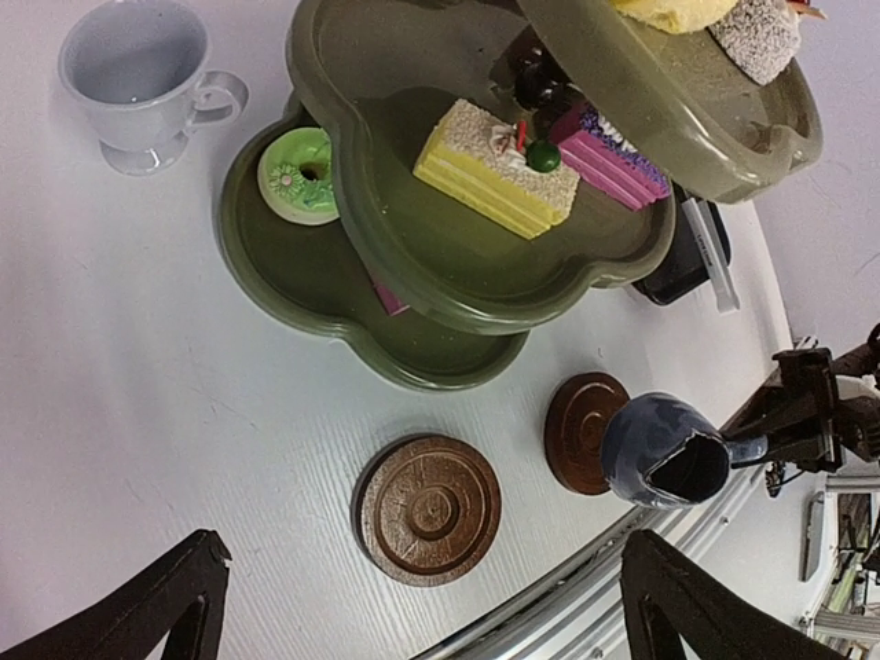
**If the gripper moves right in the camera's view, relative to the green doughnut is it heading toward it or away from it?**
away from it

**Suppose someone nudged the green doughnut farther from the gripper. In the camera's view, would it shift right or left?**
left

